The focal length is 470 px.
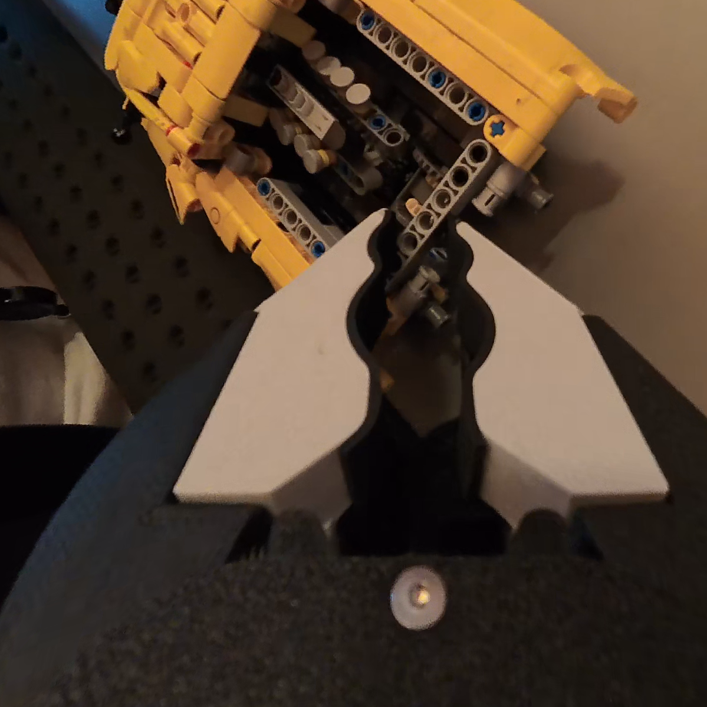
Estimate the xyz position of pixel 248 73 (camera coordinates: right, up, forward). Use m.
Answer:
(-0.034, 0.094, 0.151)

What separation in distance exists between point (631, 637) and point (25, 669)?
2.39 inches

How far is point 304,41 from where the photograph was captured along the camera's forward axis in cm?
13.8

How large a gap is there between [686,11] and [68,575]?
0.19 meters

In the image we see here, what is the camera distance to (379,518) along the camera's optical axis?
0.621 ft

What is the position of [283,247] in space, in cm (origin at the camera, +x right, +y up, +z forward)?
(-2.2, 3.6, 15.6)

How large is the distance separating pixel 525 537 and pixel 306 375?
4.3 cm

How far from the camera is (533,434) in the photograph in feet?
0.23

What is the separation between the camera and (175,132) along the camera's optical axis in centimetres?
15.3

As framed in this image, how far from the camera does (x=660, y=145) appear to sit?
0.12m

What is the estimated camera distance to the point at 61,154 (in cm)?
27.3

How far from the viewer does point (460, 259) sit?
4.69 inches

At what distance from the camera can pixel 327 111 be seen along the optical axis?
142mm

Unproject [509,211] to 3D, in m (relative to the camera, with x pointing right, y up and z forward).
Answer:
(0.056, 0.051, 0.156)

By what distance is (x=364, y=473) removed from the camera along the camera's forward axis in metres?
0.08
